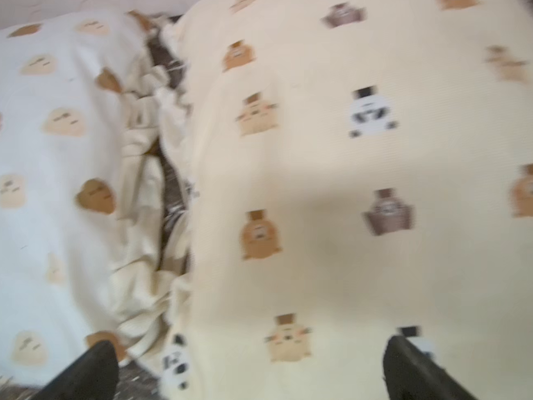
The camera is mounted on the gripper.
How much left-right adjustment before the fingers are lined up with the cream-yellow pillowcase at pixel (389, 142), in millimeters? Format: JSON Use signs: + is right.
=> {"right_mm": 92}
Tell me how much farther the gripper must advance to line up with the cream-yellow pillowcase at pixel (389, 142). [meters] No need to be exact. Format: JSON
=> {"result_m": 0.12}
